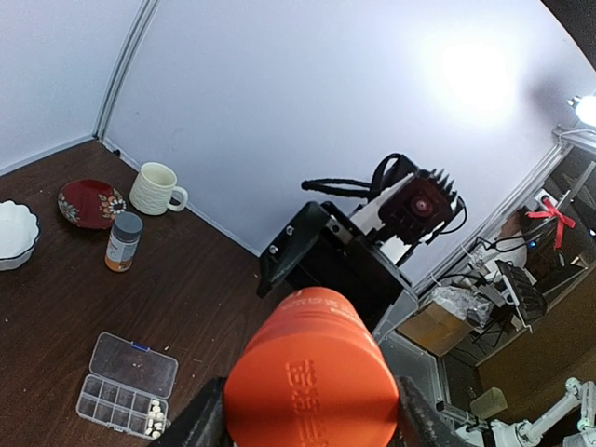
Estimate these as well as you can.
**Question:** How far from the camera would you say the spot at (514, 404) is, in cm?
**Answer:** 196.2 centimeters.

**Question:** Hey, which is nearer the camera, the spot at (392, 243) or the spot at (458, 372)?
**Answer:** The spot at (392, 243).

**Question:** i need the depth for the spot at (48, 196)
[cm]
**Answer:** 50.2 centimeters.

